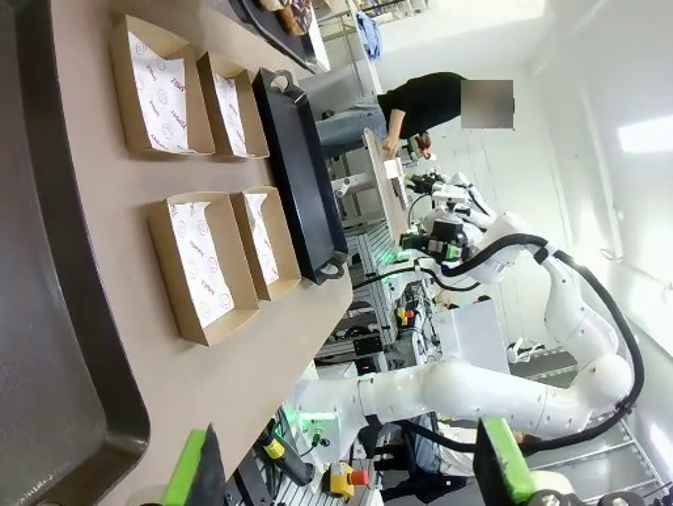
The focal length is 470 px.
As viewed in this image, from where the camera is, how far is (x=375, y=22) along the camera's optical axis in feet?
13.38

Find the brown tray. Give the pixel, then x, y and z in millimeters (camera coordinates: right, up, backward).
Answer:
(8, 285), at (-209, -18, -251)

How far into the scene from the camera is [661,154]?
260.0 centimetres

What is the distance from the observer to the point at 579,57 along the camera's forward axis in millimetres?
3410

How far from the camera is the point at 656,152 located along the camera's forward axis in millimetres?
2659

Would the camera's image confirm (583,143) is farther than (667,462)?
Yes

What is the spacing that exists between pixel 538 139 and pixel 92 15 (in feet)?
15.48

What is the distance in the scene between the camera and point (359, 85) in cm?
379.1

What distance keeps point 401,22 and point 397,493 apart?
14.049 feet

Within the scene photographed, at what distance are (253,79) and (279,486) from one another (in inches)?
29.50

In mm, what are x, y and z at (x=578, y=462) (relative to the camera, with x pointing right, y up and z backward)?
(2294, -1960, -3783)

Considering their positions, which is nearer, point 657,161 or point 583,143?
point 657,161

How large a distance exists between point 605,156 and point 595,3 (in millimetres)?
1269

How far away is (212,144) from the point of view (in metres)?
0.54

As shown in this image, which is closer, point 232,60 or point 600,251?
point 232,60

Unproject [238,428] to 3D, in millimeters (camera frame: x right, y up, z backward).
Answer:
(-108, -191, -489)

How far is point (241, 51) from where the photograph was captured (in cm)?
74.9

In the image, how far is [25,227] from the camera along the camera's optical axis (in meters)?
0.27
